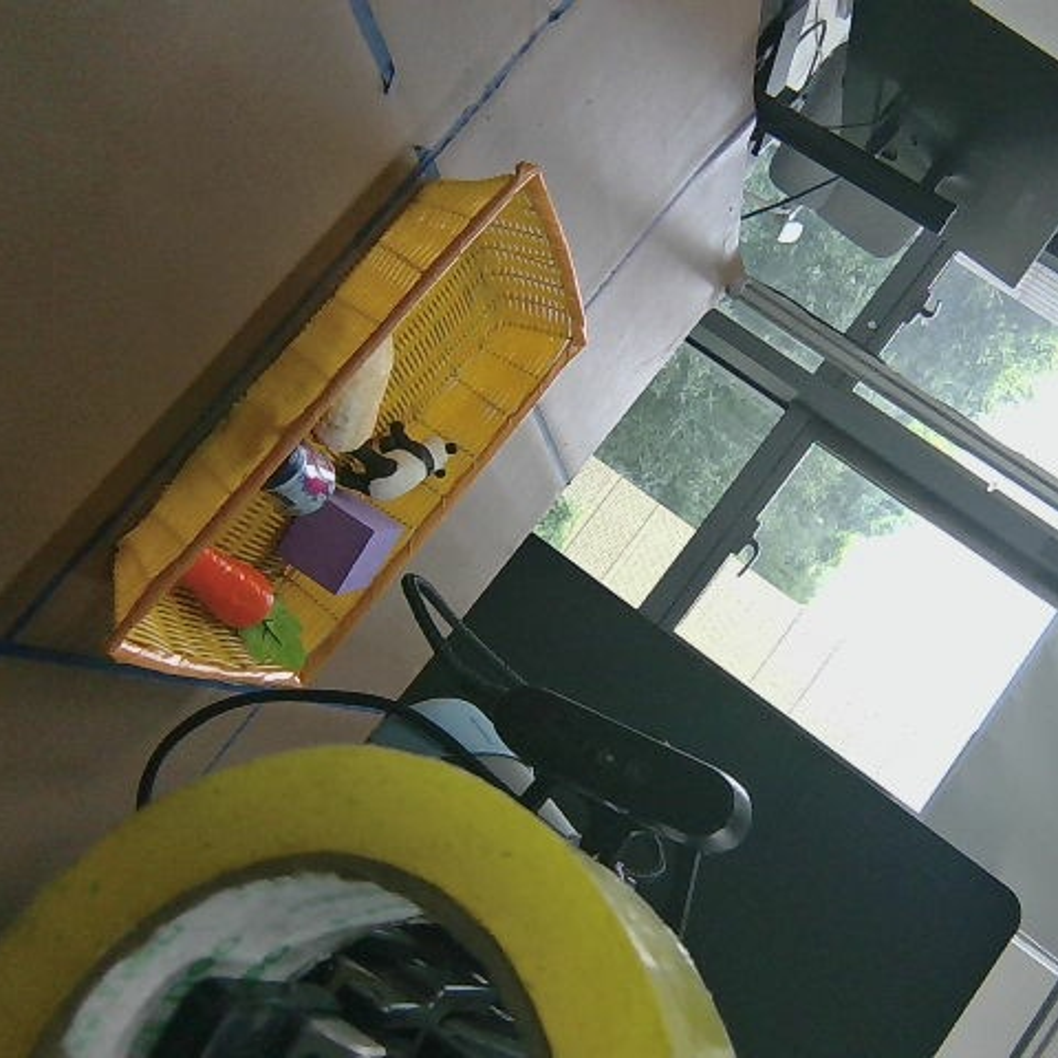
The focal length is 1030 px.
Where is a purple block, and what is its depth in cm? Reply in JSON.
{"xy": [336, 545], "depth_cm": 79.3}
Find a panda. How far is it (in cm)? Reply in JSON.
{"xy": [395, 461], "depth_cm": 82.0}
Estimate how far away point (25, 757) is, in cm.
70.4
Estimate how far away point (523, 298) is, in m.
0.86
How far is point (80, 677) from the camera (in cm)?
70.3
